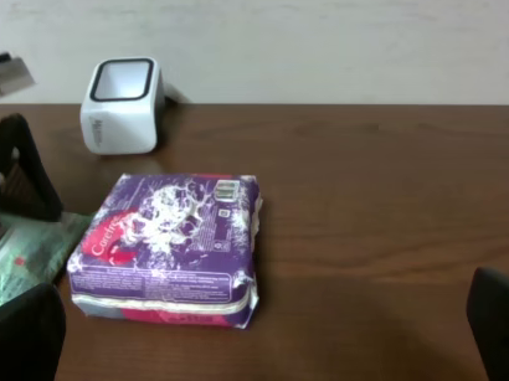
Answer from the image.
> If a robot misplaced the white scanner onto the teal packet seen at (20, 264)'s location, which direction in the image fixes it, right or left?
right
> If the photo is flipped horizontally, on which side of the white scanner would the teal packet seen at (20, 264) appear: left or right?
right
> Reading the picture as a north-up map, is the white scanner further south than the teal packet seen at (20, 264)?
no
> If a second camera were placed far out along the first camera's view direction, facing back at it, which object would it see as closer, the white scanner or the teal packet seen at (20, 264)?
the white scanner
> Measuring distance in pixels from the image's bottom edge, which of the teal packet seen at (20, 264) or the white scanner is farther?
the white scanner
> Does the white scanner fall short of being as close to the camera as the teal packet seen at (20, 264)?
yes
